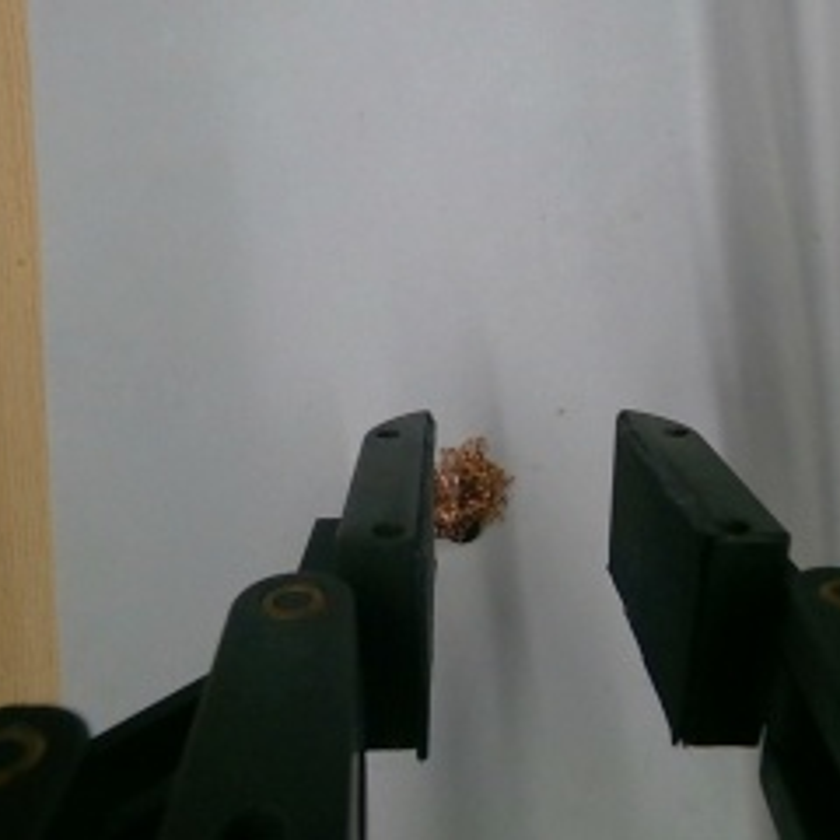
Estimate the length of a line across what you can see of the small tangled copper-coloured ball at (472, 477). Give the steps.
Actual span ≈ 1.9 cm
Edges: (472, 439), (472, 540)
Span in the image = 540 − 439 = 101 px
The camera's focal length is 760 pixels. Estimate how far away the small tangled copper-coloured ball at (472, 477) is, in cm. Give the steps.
Distance = focal length × actual span ÷ span in the image = 760 × 1.9 ÷ 101 = 14.3 cm
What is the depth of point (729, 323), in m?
0.144
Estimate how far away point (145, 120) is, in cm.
15.0
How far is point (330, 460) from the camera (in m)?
0.146
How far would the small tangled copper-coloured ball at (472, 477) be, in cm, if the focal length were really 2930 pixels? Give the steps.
Distance = focal length × actual span ÷ span in the image = 2930 × 1.9 ÷ 101 = 55.1 cm
